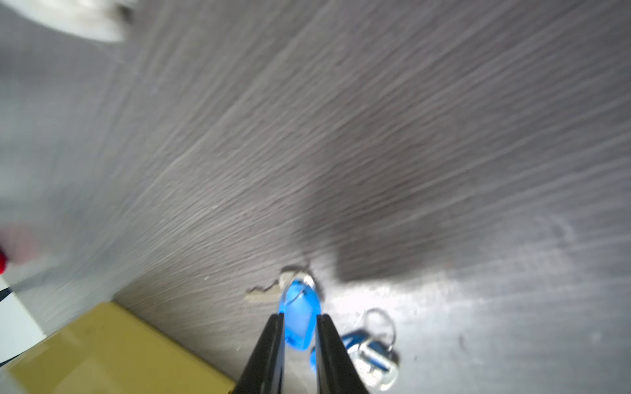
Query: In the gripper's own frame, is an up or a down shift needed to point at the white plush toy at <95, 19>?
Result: up
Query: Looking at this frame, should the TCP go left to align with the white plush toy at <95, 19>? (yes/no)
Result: yes
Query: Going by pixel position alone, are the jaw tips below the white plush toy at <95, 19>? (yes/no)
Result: yes
